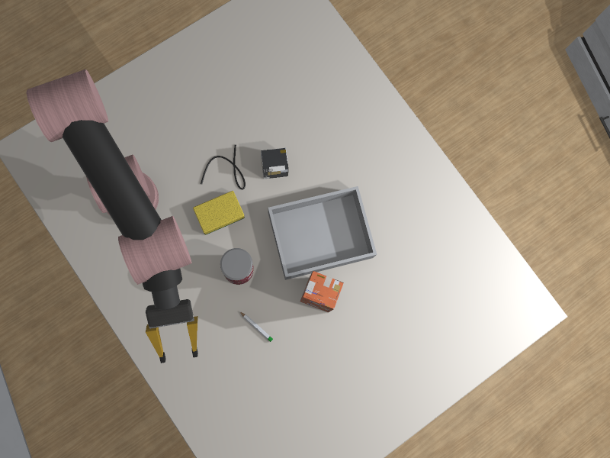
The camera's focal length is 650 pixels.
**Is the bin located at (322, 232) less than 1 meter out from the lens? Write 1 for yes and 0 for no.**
0

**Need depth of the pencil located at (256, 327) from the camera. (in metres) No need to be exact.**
Approx. 1.5 meters

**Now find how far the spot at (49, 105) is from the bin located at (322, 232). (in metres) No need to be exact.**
Approx. 0.7 meters

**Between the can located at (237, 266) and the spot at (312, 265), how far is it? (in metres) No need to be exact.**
Approx. 0.2 meters

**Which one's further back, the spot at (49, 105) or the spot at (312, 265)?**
The spot at (312, 265)

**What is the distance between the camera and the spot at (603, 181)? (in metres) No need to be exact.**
Approx. 2.6 meters

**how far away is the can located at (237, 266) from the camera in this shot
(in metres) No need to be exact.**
Approx. 1.5 meters

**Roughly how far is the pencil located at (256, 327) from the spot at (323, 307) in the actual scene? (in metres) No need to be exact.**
Approx. 0.2 meters

